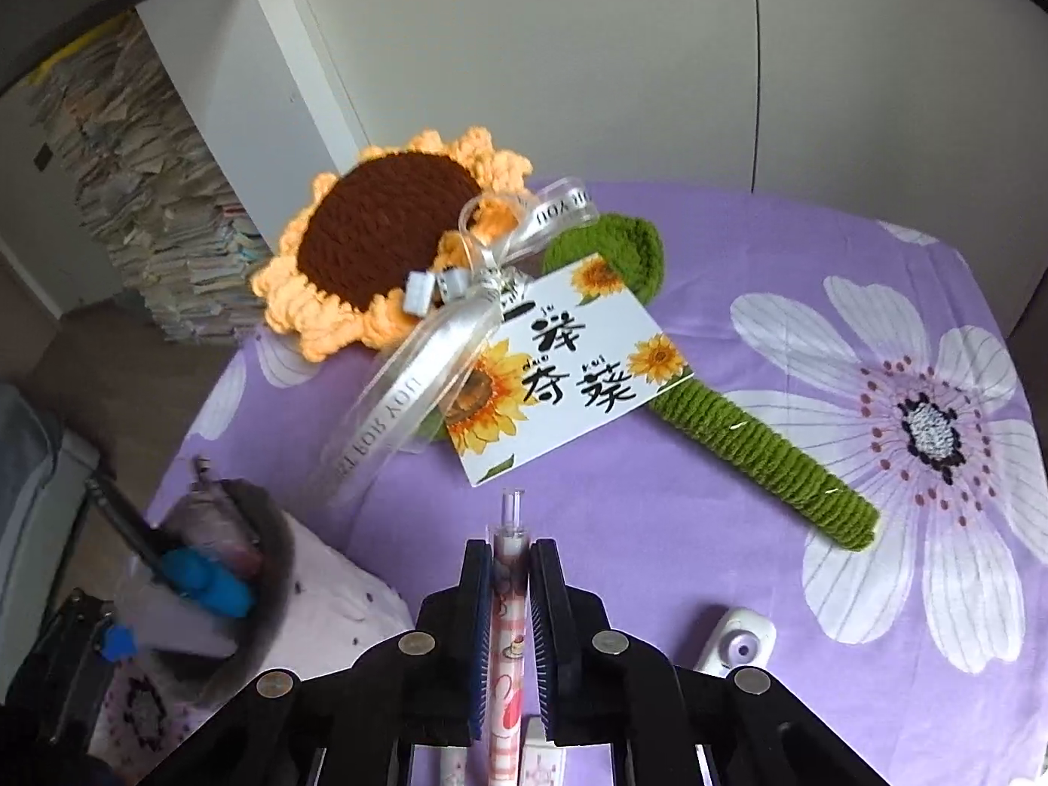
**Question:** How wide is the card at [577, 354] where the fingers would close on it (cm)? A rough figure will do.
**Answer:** 10 centimeters

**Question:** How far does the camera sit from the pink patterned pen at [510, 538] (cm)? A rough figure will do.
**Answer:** Approximately 12 centimeters.

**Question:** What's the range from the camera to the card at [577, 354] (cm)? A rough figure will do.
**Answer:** That's 21 centimeters.

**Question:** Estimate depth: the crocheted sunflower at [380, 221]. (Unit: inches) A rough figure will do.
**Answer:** Roughly 10 inches.

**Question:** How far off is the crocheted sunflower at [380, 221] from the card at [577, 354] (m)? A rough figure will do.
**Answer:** Best guess: 0.14 meters.

